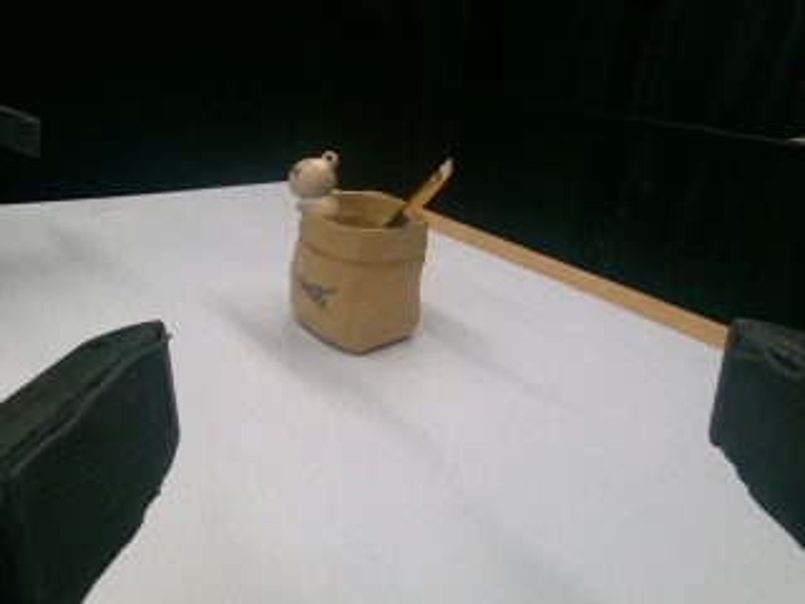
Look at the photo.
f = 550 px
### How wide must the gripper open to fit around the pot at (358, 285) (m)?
0.075 m

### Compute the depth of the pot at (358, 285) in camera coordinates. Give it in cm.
30.0 cm

